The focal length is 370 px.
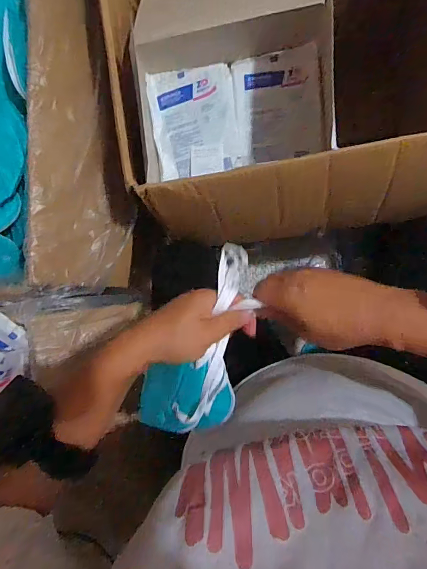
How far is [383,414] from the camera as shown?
13.22 inches

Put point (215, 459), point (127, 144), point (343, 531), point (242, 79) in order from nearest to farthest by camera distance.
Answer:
point (343, 531)
point (215, 459)
point (127, 144)
point (242, 79)

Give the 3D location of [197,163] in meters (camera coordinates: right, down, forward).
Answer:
(-0.026, -0.190, 0.584)

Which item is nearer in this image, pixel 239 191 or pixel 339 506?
pixel 339 506

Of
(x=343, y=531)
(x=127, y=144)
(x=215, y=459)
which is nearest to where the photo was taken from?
(x=343, y=531)

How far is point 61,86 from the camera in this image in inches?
21.85

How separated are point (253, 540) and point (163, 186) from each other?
0.404 metres

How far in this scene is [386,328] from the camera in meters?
0.283

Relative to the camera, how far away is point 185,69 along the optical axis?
58.1 centimetres

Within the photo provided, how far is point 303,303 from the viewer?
0.304 meters

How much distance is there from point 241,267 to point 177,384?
154mm

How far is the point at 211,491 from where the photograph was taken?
0.852 ft

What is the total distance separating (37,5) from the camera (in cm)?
53.7

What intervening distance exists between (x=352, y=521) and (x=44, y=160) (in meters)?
0.551

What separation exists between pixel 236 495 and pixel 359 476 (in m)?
0.083

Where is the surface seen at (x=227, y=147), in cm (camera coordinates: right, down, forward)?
(2.2, -21.6, 58.4)

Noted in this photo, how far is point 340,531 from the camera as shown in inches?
8.84

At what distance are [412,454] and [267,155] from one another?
46.3 cm

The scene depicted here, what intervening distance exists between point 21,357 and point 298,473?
400 millimetres

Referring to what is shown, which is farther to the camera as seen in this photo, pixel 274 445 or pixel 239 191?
pixel 239 191

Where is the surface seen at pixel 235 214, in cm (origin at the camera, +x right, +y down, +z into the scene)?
(3.2, -10.3, 54.7)

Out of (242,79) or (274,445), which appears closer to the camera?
(274,445)

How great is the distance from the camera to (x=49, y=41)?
0.539m
